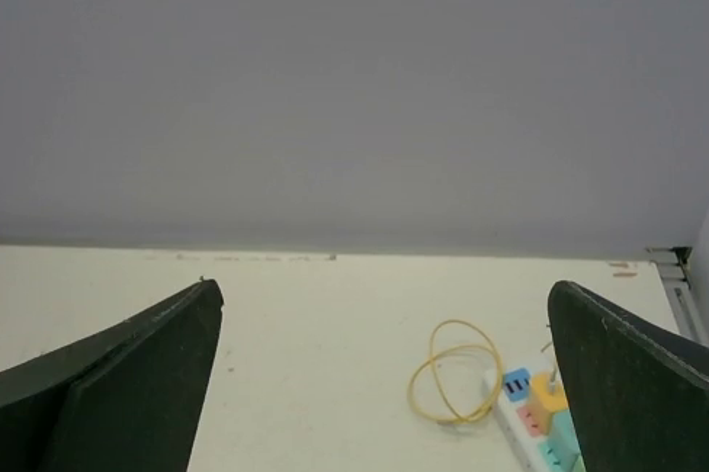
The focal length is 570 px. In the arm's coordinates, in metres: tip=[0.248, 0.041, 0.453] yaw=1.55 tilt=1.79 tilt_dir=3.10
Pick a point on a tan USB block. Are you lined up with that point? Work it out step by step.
Tan USB block: pixel (544, 405)
Going straight down, the gripper lands: below the image
Gap right in the image ≈ 0.117 m
Gap up in the image ≈ 0.218 m
Image right, in the arm's axes = (cos(yaw), sin(yaw)) = (cos(1.55), sin(1.55)) = (0.021, 1.000)
Image up, in the arm's axes = (-sin(yaw), cos(yaw)) = (-1.000, 0.021)
Move = gap right × image right + gap up × image up = 0.117 × (0.021, 1.000) + 0.218 × (-1.000, 0.021) = (-0.216, 0.122) m
Target = tip + move = (0.248, 0.041) + (-0.216, 0.122) = (0.032, 0.163) m
Distance to move = √((-0.216)² + 0.122²) = 0.248 m
Lined up (within 0.02 m)? 0.248 ≥ 0.02, so no
